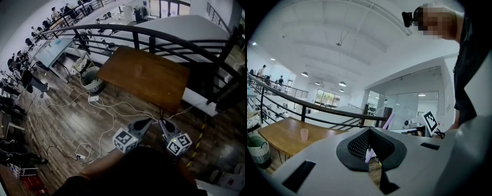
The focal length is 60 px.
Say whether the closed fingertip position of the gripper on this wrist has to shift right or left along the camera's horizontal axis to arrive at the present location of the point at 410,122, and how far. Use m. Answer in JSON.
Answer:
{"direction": "right", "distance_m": 0.135}

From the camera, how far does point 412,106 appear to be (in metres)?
2.49

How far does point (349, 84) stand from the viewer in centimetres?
607.2

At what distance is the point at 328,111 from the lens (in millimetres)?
809

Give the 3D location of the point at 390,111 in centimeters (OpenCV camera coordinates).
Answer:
(53.2, 32.8, 140.4)

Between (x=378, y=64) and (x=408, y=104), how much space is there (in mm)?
2495

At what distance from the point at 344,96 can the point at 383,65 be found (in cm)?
532.9

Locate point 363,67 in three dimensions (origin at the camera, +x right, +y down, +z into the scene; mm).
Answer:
(-351, -2118, 3757)

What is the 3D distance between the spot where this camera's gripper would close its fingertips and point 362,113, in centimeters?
278.6

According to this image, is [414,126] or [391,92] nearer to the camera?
[414,126]

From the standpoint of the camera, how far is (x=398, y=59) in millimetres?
1321

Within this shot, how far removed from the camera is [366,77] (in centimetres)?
329.2

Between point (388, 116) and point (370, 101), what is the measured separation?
119.80 inches

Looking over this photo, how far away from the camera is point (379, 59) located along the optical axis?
7.992 feet

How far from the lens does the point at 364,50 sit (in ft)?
7.91

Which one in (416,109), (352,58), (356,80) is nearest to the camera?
(416,109)

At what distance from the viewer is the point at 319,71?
4.49 meters

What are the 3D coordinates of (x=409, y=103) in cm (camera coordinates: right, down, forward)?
(212.2, 27.9, 270.6)

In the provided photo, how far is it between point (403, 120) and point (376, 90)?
2.76 m

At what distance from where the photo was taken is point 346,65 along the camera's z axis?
12.296 ft

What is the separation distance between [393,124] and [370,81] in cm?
282.4

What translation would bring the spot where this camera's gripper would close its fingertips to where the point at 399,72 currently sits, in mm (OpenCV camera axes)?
(750, -695, 1142)

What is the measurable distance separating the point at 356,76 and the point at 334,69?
2.05 meters

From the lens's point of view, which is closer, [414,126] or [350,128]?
[414,126]

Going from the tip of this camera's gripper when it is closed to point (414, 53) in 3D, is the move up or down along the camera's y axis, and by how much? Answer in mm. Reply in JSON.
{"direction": "up", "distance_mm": 1075}

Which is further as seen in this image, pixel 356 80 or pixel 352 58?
pixel 356 80

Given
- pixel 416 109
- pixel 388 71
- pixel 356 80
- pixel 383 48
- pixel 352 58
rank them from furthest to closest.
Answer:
pixel 356 80 → pixel 352 58 → pixel 416 109 → pixel 383 48 → pixel 388 71
